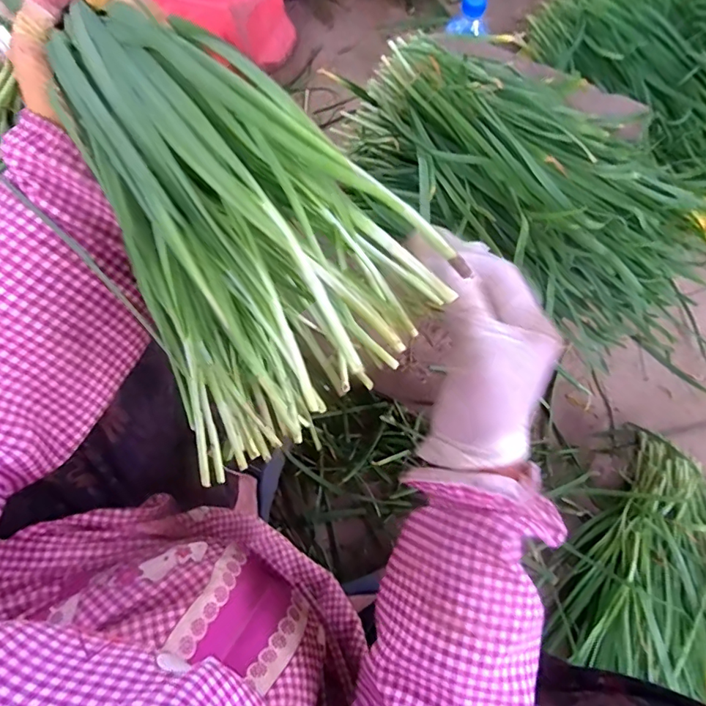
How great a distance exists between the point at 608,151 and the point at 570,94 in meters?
0.116

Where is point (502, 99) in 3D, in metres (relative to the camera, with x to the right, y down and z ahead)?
(0.148, -0.252, 0.488)

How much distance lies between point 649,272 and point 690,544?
0.354 metres

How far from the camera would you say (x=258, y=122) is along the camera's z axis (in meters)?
0.217

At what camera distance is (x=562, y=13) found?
0.831 meters

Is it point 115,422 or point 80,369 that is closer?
point 80,369

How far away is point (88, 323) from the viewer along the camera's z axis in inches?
12.09

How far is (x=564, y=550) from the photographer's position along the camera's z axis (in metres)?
0.636

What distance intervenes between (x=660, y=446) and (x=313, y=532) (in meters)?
0.476

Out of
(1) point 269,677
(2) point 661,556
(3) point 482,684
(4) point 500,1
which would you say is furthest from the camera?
(4) point 500,1

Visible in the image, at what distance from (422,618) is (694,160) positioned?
2.613 feet

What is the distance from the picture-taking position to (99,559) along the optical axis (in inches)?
13.65

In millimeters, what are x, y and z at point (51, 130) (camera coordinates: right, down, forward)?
(-169, -125, 277)

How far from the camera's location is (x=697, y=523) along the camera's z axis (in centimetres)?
61.1

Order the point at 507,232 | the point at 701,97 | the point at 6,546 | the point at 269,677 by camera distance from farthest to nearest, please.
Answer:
the point at 701,97 > the point at 507,232 > the point at 6,546 > the point at 269,677

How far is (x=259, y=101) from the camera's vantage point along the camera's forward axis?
21.3 centimetres

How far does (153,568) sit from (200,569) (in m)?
0.031

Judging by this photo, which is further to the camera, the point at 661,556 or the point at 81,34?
the point at 661,556

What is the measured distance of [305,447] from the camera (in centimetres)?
68.3

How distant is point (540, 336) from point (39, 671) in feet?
0.922

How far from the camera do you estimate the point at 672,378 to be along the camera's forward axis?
2.319 feet

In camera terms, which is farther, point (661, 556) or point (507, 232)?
point (661, 556)

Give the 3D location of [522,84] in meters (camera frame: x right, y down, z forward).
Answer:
(0.168, -0.266, 0.488)
